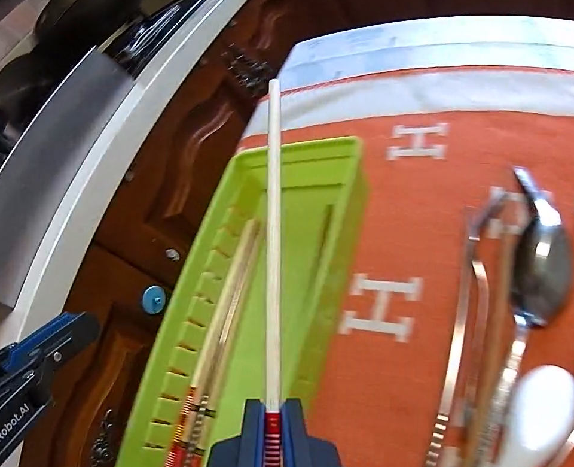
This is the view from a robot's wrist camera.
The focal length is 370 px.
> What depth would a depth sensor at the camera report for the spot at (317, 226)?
~29.0 cm
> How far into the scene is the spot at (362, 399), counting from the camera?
~20.2 cm
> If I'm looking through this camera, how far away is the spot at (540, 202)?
~19.4 cm
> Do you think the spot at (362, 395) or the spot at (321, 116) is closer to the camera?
the spot at (362, 395)
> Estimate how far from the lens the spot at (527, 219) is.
~21.2 cm
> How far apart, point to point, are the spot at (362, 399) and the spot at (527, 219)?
~16.4 cm
